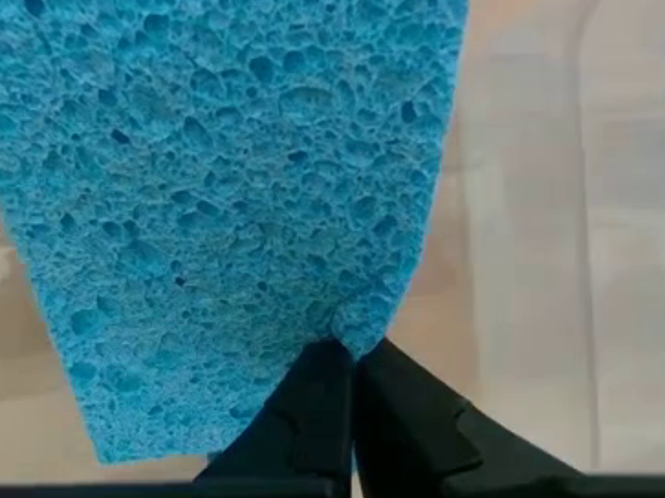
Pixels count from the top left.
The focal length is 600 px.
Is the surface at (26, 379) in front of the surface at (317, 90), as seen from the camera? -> No.
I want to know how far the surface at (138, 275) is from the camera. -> 3.6 inches.
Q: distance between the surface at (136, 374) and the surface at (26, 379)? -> 3.8 inches.
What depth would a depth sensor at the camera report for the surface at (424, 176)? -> 3.5 inches.
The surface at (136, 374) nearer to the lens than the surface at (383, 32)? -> No.
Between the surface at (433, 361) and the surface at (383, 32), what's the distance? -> 7.3 inches.
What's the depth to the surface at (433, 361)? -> 9.6 inches.
